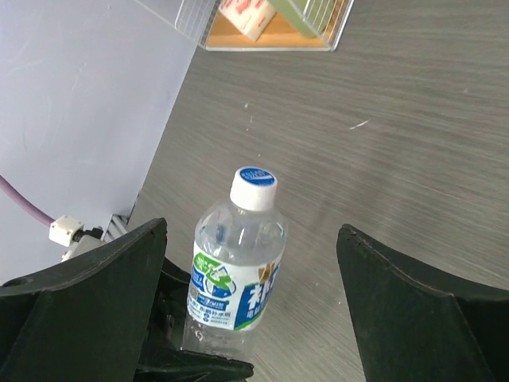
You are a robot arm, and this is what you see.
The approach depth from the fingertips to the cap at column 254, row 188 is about 4.9 centimetres.
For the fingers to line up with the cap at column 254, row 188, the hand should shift 0.2 centimetres to the right.
